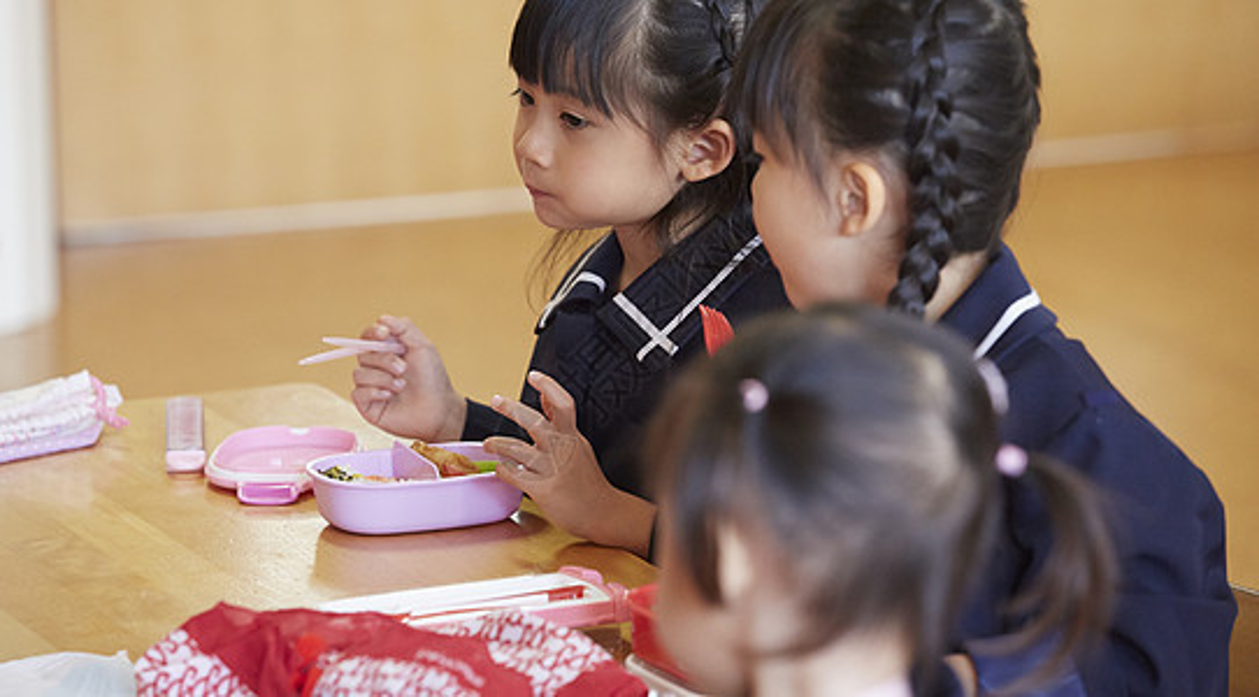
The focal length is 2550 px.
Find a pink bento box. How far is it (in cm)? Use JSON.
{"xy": [409, 493], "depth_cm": 170.8}
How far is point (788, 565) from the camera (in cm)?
122.8
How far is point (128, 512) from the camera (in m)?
1.767
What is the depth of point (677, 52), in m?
1.927
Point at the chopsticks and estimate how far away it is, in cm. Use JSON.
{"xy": [491, 605], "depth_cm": 157.1}
